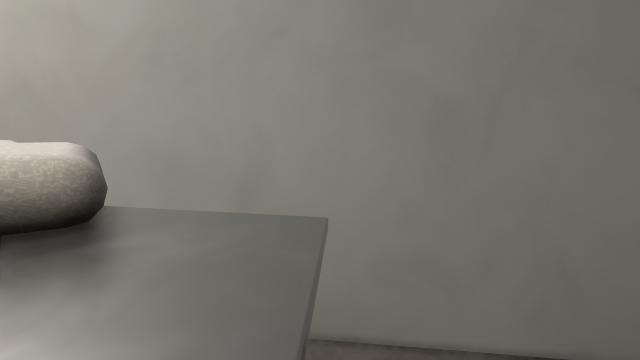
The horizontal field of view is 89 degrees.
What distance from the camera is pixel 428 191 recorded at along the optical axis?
119.9 cm

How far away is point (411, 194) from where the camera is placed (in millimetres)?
1206

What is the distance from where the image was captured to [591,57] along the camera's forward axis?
108.4 centimetres

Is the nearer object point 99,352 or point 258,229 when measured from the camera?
point 99,352

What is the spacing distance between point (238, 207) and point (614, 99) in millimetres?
1380

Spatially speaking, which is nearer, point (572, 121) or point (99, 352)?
point (99, 352)

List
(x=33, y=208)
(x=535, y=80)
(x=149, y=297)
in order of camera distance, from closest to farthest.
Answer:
(x=149, y=297), (x=33, y=208), (x=535, y=80)

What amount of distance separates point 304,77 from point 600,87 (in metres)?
1.008

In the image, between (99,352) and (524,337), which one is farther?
(524,337)

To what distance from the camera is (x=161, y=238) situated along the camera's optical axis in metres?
0.203

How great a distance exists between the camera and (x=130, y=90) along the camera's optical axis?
122.8 cm

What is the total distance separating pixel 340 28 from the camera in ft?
3.717

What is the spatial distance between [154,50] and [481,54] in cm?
116.7

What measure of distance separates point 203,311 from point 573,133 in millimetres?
1380

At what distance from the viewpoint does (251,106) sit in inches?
47.30

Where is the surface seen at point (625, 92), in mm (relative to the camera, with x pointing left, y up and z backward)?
(-1029, 295, -1093)

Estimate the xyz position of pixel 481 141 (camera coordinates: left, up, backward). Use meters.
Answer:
(-0.575, 0.137, -1.156)

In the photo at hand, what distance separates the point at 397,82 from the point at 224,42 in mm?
638

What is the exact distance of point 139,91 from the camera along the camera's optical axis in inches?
48.27

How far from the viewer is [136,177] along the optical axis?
1.282 m

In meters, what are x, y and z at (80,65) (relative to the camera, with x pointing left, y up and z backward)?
(0.906, 0.433, -1.228)

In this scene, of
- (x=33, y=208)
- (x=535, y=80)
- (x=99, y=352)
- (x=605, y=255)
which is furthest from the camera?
(x=605, y=255)

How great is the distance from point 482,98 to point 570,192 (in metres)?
0.465
